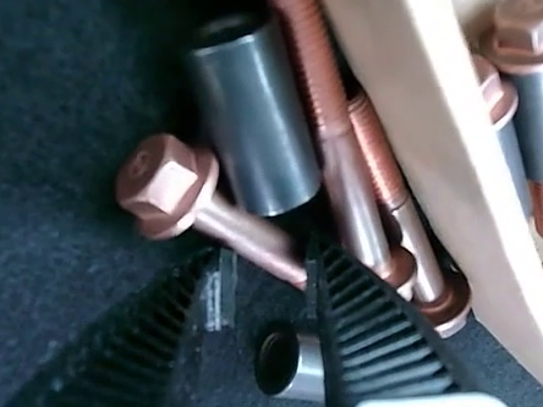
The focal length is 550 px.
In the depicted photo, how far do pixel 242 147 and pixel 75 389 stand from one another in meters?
0.051

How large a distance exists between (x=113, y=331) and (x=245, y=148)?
41mm

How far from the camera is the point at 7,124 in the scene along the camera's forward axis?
0.107 meters

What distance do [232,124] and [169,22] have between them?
0.076ft

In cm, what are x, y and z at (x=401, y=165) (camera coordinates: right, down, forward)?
(3.2, -0.9, 13.7)

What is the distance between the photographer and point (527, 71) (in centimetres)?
12.8

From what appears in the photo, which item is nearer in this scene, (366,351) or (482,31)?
(366,351)

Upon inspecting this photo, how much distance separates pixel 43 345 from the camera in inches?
5.23

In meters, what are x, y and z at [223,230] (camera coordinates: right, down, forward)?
(-0.011, 0.006, 0.123)

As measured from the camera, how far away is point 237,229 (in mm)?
124

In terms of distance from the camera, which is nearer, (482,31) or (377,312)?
(377,312)

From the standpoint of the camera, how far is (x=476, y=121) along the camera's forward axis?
0.095 metres

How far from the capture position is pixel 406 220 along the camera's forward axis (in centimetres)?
14.3

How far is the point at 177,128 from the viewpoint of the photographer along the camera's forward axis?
11.7 centimetres

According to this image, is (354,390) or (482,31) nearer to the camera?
(354,390)

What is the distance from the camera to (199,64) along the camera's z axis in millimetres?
100
